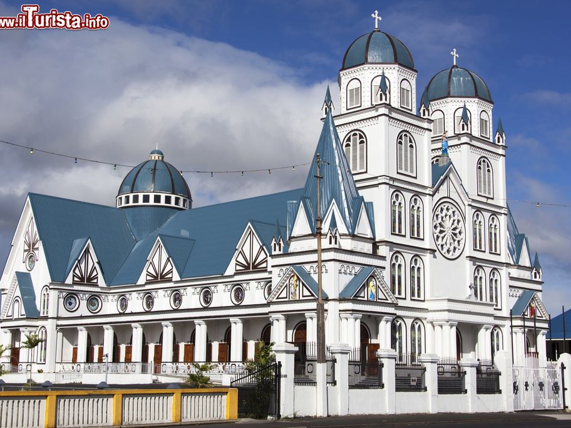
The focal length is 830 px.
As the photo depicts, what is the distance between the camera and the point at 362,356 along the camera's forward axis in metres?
48.7

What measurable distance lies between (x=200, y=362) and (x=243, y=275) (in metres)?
6.99

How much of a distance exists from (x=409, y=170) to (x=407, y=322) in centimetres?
1004

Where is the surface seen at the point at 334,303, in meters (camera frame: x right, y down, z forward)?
(2.77, 5.13, 47.22)

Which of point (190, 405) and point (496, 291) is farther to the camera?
point (496, 291)

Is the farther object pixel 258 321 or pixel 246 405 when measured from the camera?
pixel 258 321

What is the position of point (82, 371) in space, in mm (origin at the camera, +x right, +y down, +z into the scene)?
(-15109, 11747, 61839)

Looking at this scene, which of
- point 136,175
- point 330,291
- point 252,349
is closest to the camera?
point 330,291

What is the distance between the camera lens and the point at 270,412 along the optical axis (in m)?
28.8

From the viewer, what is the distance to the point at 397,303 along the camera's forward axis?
5025cm

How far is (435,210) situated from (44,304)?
31.2 metres

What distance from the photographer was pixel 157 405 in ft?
81.2

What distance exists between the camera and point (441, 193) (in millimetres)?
57458

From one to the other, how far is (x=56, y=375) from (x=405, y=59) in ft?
114

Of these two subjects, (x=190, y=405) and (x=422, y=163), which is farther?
(x=422, y=163)

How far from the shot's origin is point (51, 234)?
219 ft

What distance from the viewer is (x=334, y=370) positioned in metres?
31.7

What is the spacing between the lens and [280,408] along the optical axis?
28941mm

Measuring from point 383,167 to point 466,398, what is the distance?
771 inches

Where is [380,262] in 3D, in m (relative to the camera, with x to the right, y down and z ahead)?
(5.88, 2.99, 50.82)

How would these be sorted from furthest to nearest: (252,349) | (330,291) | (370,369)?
(252,349)
(330,291)
(370,369)

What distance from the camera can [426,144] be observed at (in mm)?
56127

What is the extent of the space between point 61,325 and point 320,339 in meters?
37.9
